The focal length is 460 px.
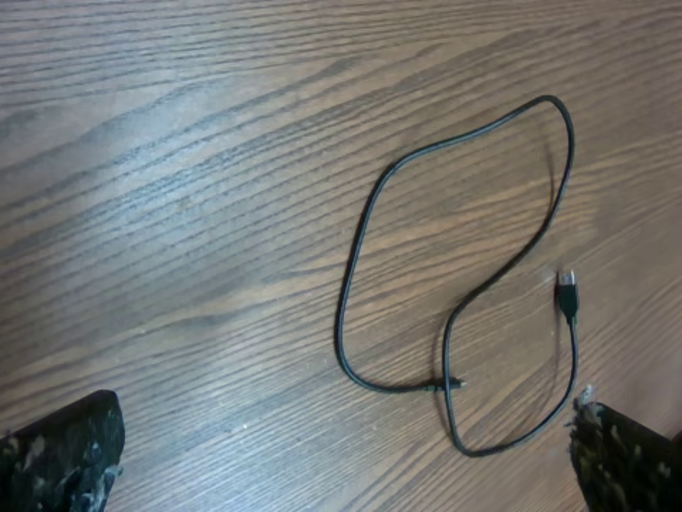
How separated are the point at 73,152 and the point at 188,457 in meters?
0.182

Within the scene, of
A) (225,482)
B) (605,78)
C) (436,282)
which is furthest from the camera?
(605,78)

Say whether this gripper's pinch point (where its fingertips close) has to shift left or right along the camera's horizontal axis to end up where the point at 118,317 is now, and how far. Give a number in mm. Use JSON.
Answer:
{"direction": "left", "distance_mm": 122}

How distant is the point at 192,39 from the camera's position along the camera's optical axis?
10.08 inches

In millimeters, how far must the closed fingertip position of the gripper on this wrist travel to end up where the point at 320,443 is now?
242

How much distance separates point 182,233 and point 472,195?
21.7 centimetres

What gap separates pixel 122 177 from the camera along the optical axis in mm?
247

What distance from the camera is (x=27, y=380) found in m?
0.236

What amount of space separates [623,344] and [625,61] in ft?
0.925

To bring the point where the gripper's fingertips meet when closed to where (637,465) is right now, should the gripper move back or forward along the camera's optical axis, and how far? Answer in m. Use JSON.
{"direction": "back", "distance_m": 0.022}

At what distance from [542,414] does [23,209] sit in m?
0.429

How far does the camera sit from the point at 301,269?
0.299 m

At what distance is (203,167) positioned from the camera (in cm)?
26.5

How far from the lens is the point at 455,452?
0.376 meters

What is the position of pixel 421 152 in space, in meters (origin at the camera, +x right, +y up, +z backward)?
(0.058, 0.074, -0.331)

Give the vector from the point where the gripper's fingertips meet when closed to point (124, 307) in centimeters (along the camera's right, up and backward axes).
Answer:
(-11.9, 0.6, -15.8)

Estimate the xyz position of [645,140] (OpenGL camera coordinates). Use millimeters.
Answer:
(309, 117, -455)

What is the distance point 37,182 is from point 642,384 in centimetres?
57.9

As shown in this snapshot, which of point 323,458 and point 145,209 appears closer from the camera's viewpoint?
point 145,209

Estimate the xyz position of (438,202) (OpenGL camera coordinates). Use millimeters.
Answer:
(73, 40, -344)

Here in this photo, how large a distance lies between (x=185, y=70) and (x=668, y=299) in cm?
53.8

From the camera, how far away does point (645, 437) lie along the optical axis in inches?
2.90

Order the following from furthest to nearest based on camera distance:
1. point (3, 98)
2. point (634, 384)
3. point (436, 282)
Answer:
point (634, 384)
point (436, 282)
point (3, 98)

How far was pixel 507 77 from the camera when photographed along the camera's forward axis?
36.3cm

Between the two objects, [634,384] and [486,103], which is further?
[634,384]

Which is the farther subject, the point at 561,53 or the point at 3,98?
the point at 561,53

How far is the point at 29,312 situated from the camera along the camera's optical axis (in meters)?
0.234
